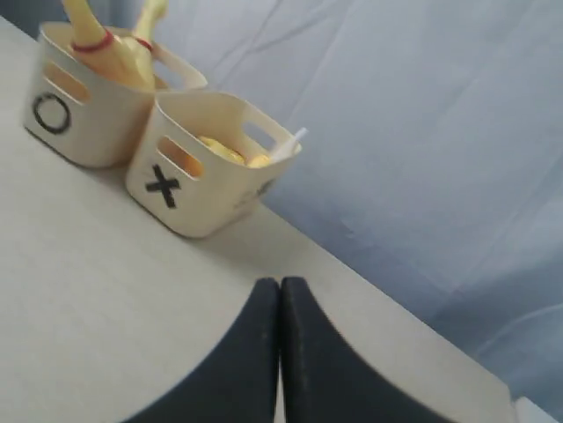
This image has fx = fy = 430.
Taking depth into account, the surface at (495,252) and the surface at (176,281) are 56.4 cm apart.
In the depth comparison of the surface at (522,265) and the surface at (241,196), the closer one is the surface at (241,196).
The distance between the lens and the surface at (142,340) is 43.3 cm.
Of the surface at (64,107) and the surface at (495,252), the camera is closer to the surface at (64,107).
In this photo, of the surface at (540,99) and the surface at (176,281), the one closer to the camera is the surface at (176,281).
